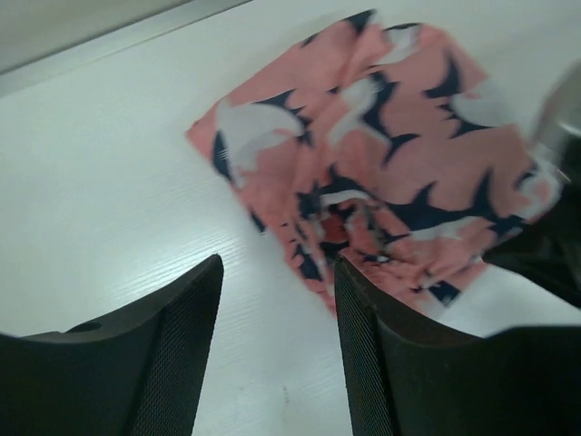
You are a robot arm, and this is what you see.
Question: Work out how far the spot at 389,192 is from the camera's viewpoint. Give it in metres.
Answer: 0.354 m

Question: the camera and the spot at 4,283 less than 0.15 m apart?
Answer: No

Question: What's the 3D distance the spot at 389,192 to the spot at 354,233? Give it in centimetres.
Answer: 6.8 cm

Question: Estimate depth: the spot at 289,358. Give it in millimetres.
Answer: 379 mm

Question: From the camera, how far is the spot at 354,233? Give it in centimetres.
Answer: 31.9 cm

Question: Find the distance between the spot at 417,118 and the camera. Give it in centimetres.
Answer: 32.3 cm

